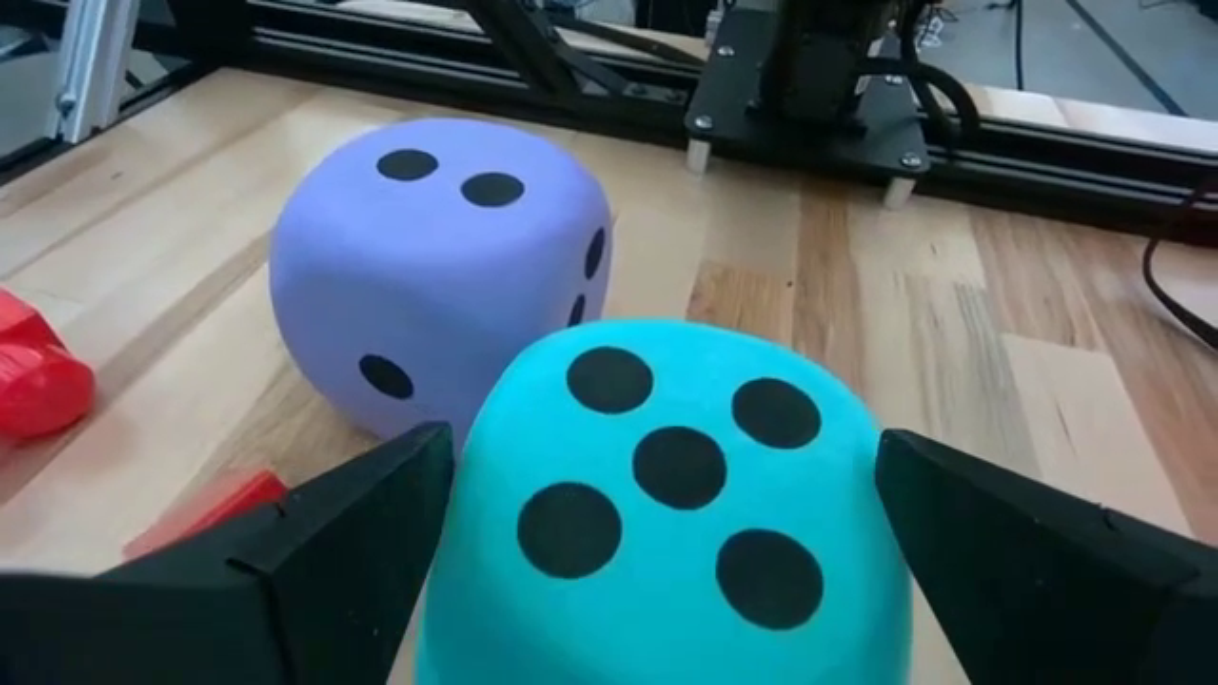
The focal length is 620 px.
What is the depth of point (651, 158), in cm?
34.7
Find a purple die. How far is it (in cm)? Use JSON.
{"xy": [434, 257], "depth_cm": 15.4}
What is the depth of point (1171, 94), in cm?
286.7
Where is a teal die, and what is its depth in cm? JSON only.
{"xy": [665, 512], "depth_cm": 10.1}
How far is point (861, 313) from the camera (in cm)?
26.6
